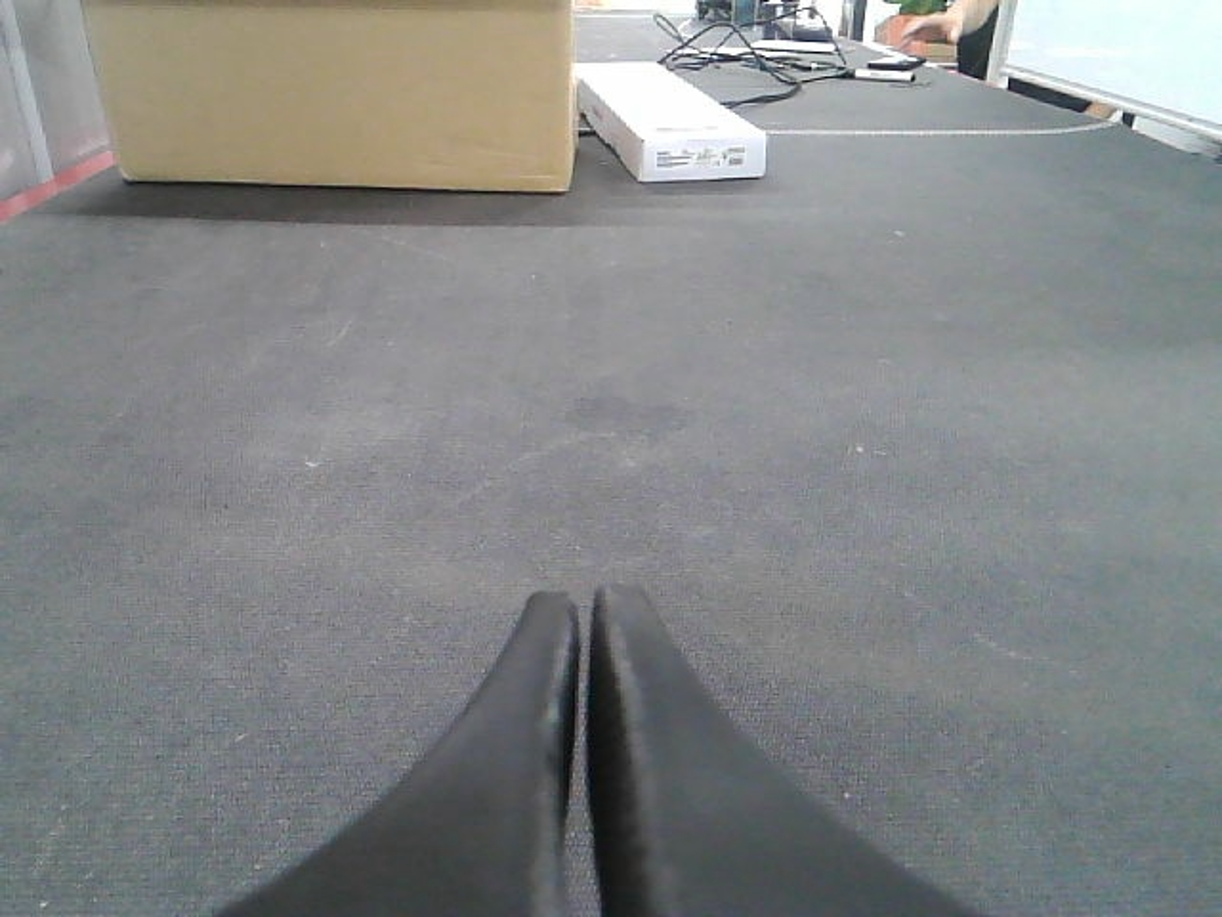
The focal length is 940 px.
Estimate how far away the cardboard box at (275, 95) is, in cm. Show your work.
True size ≈ 44.8 cm
Opposite edges: (104, 95), (571, 95)
Apparent size = 571 - 104 = 467 px
Depth = focal length * true size / apparent size = 940 * 44.8 / 467 = 90.2 cm
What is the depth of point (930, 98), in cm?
150.4
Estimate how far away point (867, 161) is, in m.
1.113
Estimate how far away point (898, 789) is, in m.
0.299
